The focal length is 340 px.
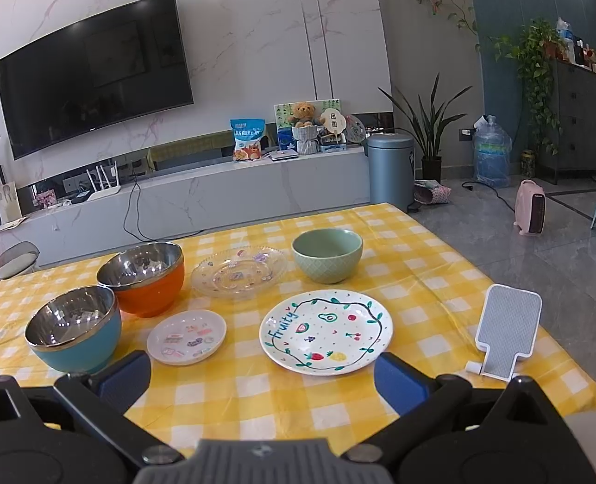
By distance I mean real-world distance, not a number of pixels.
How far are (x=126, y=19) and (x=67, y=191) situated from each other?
3.705 ft

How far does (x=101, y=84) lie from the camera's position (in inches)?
62.64

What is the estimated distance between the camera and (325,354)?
34.9 cm

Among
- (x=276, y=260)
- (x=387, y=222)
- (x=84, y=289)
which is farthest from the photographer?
(x=387, y=222)

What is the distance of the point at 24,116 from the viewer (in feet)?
5.01

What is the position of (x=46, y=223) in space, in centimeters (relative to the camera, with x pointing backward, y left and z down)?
(-165.0, 145.6, -14.4)

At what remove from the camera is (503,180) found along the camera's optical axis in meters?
2.07

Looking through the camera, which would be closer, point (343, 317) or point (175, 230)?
point (343, 317)

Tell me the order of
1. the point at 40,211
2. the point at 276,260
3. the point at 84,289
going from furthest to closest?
the point at 40,211
the point at 276,260
the point at 84,289

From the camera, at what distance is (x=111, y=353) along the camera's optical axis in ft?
1.13

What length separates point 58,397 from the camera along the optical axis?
2.65 inches

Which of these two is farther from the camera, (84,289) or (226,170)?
(226,170)

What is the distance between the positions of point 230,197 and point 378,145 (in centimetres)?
80.7

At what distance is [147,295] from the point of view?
0.41 meters

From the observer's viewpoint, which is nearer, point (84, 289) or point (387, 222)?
point (84, 289)

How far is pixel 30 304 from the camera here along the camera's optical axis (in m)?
0.51

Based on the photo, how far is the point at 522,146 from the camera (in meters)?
2.26

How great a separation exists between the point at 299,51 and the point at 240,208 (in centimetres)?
98.7

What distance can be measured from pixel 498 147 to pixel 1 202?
3322 millimetres

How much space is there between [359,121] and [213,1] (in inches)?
44.01

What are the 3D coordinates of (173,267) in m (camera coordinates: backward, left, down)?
(-0.430, 0.159, 0.032)

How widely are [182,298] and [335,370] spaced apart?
0.879ft

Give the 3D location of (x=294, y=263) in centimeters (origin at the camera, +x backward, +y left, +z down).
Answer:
(-54.7, 0.5, 3.4)
